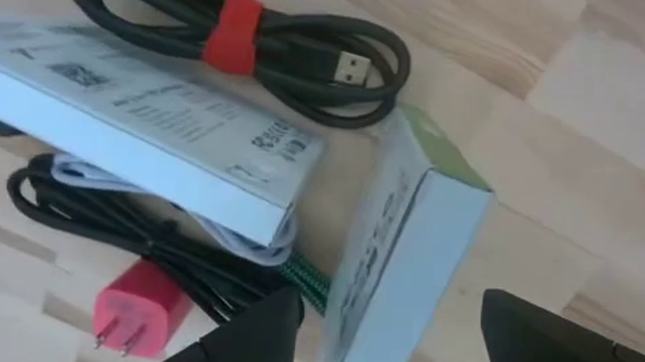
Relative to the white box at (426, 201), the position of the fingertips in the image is lower.
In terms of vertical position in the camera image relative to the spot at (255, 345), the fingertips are further up.
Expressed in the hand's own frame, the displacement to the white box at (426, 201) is 0 cm right, 3 cm up and 1 cm back.
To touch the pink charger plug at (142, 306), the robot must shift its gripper 11 cm left, 5 cm down and 8 cm forward.
